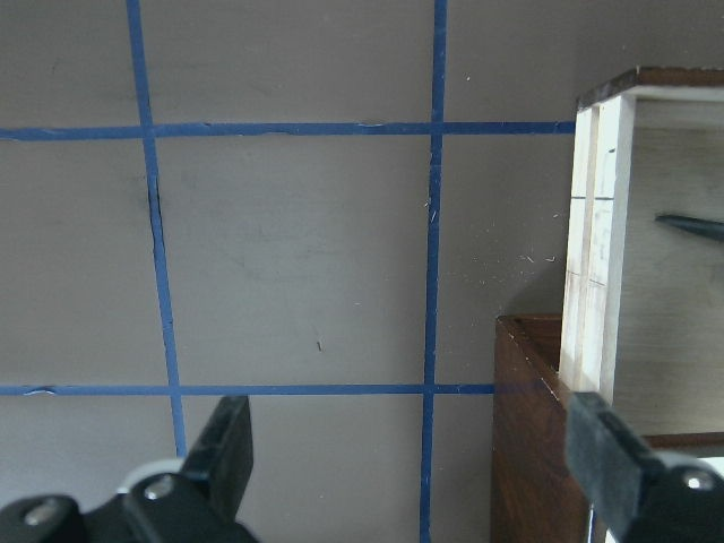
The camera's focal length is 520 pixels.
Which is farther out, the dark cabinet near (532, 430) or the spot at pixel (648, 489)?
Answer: The dark cabinet near (532, 430)
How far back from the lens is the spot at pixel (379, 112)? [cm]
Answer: 43.6 centimeters
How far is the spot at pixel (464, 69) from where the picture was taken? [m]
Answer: 0.429 meters
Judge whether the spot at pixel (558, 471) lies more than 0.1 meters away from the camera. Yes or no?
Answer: Yes
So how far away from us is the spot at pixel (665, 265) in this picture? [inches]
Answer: 13.7 inches
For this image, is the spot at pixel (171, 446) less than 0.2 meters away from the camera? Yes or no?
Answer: No
